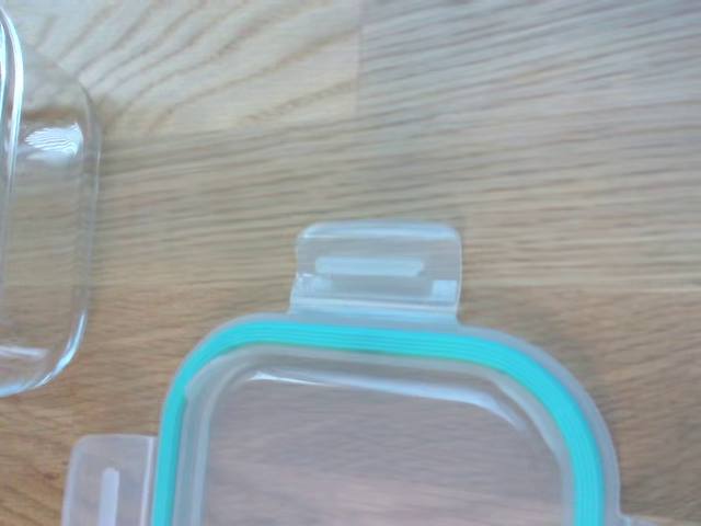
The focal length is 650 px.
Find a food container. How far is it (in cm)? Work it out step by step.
Location: (49, 130)
Endpoints: (50, 64), (50, 378)
Apparent size = 378 - 64 = 314 px
Actual size ~ 10.2 cm
Distance from the camera = focal length * actual size / apparent size = 650 * 10.2 / 314 = 21.1 cm
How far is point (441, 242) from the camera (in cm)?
17.6
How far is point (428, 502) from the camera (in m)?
0.170
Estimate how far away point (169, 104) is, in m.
0.221
